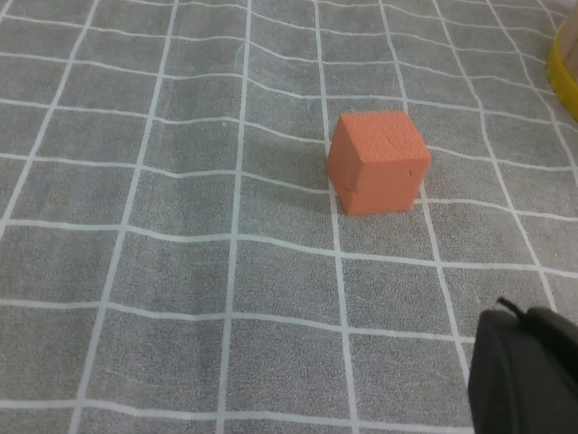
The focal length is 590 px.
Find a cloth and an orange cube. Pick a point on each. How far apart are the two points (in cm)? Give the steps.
Cloth: at (126, 160), depth ≈ 28.3 cm
Orange cube: at (378, 160), depth ≈ 26.3 cm
Offset across the image ≈ 11.7 cm
Depth offset = 28.3 - 26.3 = 2.0 cm
Distance = √(offset across the image² + depth offset²) = √(11.7² + 2.0²) = 11.9 cm
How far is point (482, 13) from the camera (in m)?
0.462
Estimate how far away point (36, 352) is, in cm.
20.9
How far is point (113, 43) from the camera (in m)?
0.348
